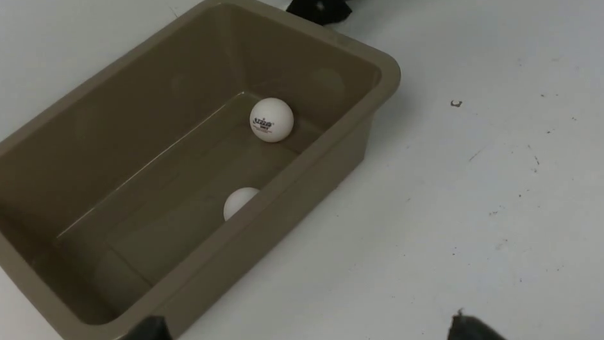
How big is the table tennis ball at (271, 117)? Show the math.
Physical size ≈ 3.9 cm
Opposite edges: (271, 97), (271, 142)
Size in the image = 142 − 97 = 45 px
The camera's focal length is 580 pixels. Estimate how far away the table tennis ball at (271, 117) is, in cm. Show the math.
Distance from the camera = focal length × physical size / size in the image = 580 × 3.9 / 45 = 50.3 cm
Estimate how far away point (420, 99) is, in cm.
56.0
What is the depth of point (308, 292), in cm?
44.0
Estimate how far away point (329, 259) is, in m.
0.457
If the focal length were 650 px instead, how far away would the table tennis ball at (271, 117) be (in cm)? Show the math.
Distance from the camera = focal length × physical size / size in the image = 650 × 3.9 / 45 = 56.3 cm
